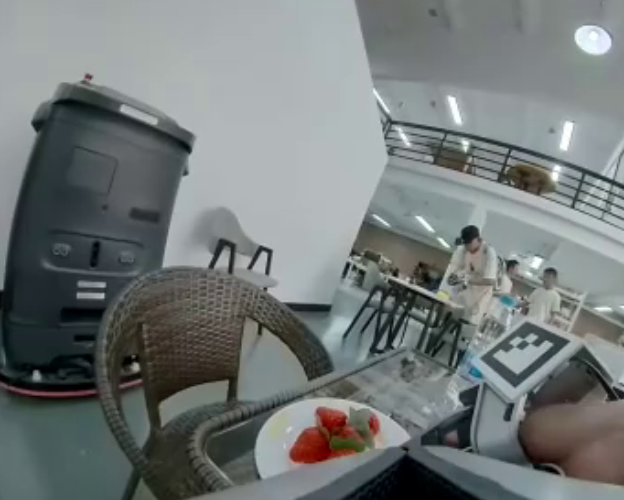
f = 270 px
Input: distance from camera to the surface at (432, 103)?
Output: 5.76 meters.
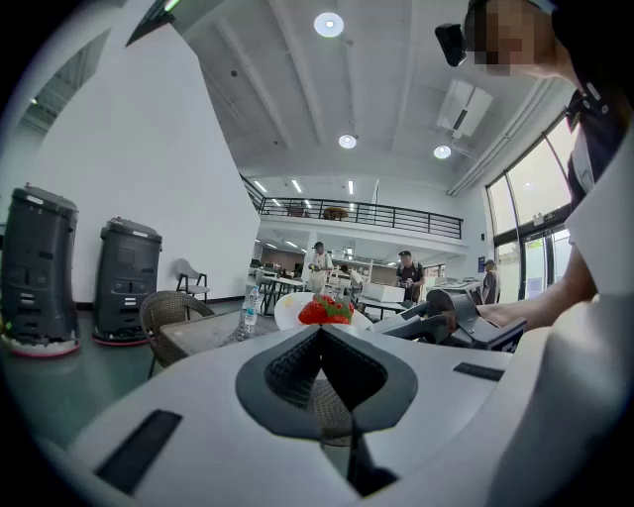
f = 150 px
Input: distance from camera to the surface at (435, 243)?
Output: 3.96 meters.
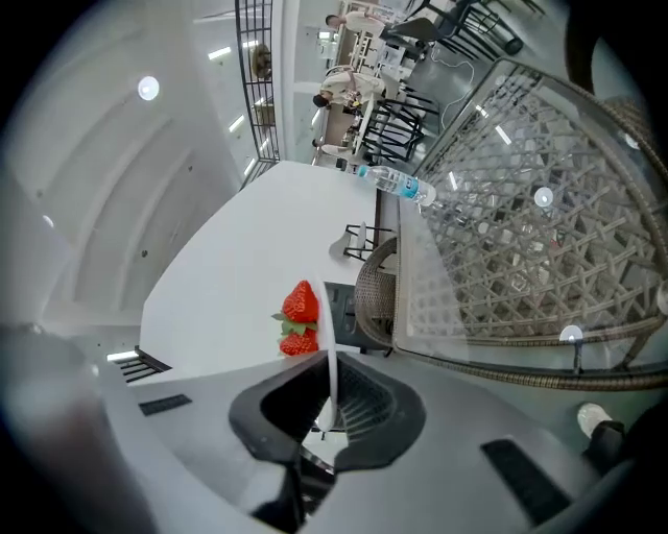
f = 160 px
Input: distance from camera to the surface at (262, 343)?
Output: 1.74 meters.
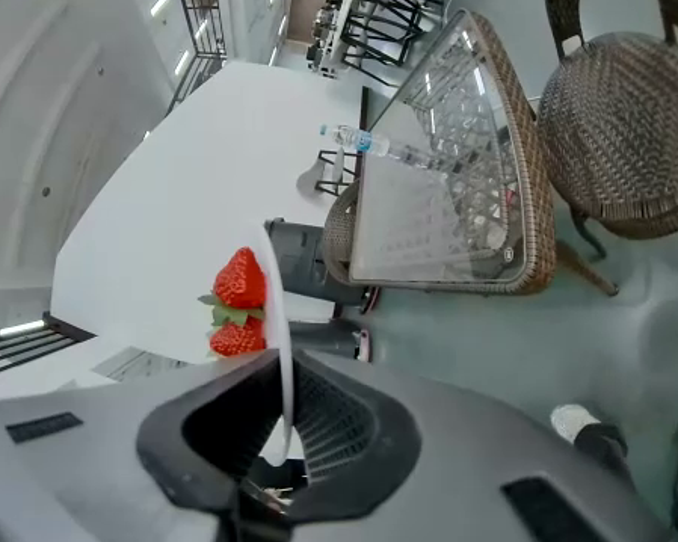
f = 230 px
Input: distance from camera to the surface at (342, 311)?
Output: 2.48 meters.
